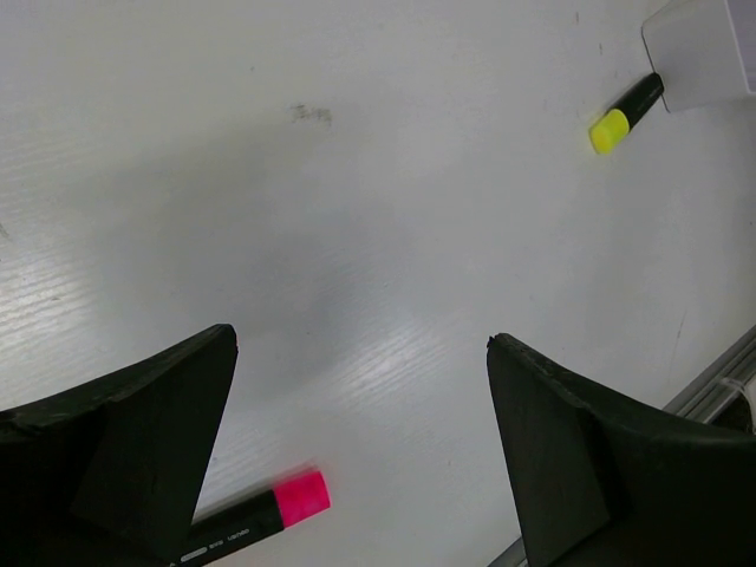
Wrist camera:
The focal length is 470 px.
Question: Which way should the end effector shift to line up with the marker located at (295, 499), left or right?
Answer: left

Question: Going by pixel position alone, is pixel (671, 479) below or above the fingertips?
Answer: below

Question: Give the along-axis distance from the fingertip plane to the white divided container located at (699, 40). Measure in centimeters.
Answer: 33.6

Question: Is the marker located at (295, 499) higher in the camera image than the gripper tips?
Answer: no

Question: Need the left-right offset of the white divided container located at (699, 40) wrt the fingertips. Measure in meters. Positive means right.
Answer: +0.280

